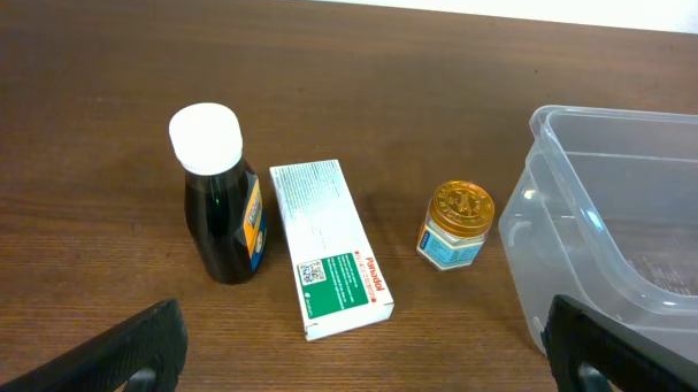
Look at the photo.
Question: tool tip to the box at (x=346, y=300), distance please
In cm, please. A rough figure will do.
Answer: ~12 centimetres.

Question: Are you pointing at the white cap closely enough that the miss is under 5 centimetres? Return a boolean.
Answer: False

Question: how far left or right do the fingers have to go to be in line with the small gold-lidded jar
In cm, please. A rough figure will do.
Answer: 5 centimetres to the right.

Question: Test item: indicate whether the gold lid is located left or right of the gripper.
Answer: Right.

